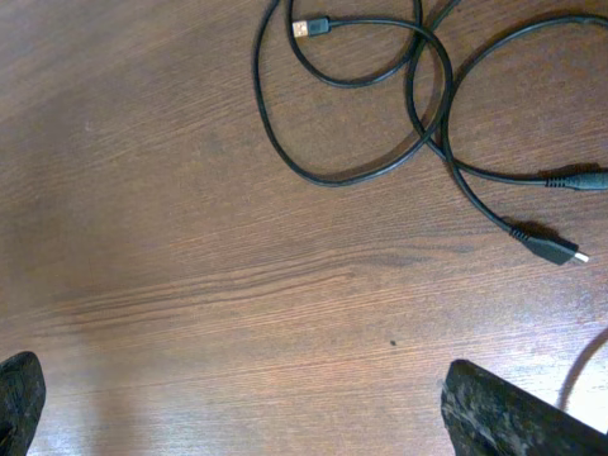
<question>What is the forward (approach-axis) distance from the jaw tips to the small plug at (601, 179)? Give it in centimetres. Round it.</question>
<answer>22 centimeters.</answer>
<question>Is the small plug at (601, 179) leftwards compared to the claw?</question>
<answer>No.</answer>
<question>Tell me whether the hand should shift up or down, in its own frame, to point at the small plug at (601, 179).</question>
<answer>Down.</answer>
